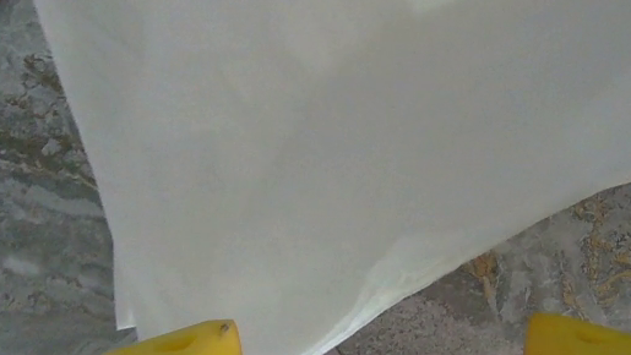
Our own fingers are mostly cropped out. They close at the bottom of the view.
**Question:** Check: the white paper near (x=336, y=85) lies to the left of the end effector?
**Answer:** Yes.

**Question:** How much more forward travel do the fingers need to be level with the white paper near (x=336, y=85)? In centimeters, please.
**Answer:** Approx. 9.5cm.

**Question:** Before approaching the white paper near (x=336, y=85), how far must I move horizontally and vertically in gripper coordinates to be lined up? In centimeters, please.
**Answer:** Left by 1.5cm, then up by 2.4cm.

